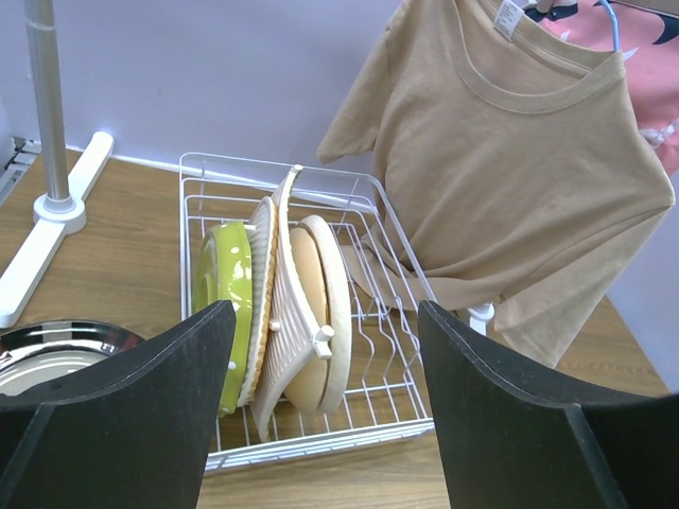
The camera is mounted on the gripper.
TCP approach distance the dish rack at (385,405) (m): 0.117
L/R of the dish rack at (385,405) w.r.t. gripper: right
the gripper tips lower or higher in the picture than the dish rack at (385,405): higher
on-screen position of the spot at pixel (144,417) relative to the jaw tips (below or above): below
